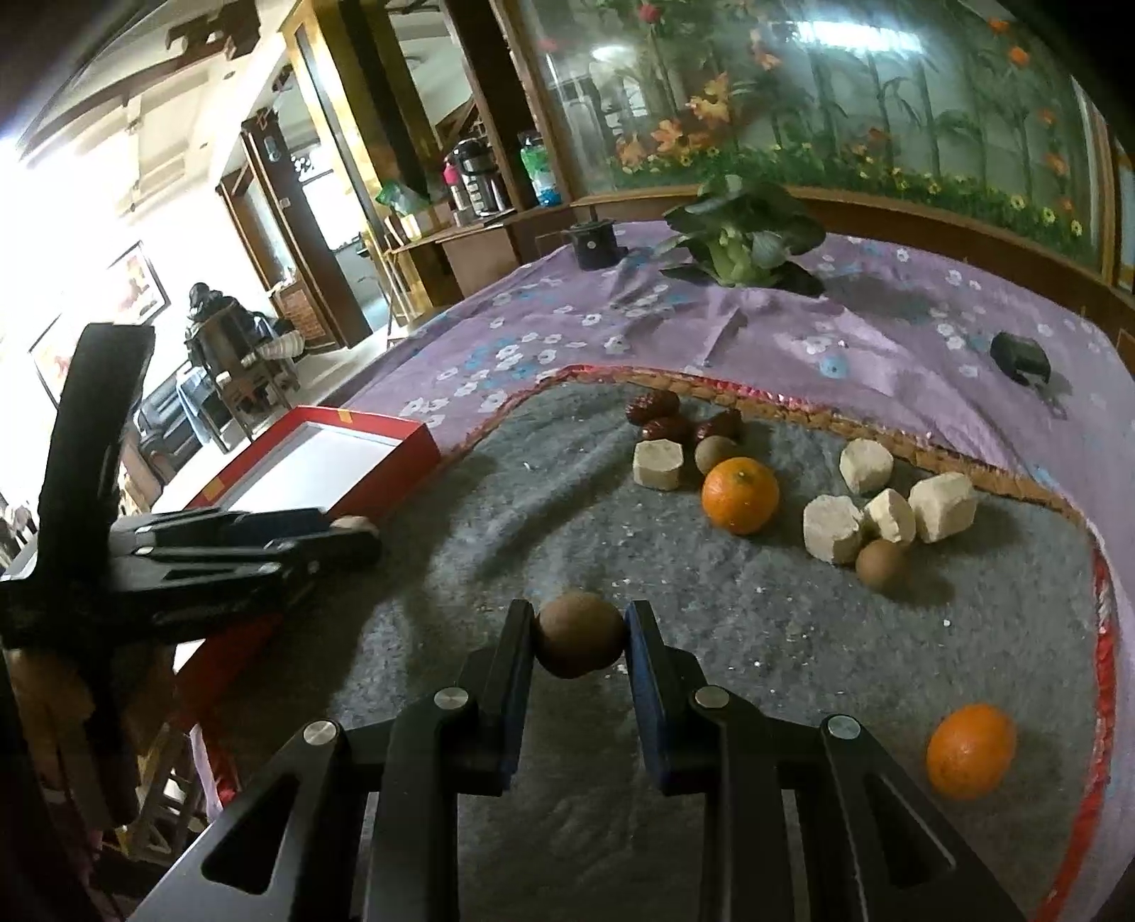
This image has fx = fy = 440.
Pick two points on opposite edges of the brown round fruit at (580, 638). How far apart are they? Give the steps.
Real span ≈ 2.2 cm
Edges: (566, 591), (591, 672)
Span in the image = sqrt((591 - 566)^2 + (672 - 591)^2) = 85 px
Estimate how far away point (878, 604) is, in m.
0.143
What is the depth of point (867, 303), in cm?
31.1
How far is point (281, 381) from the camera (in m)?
2.895
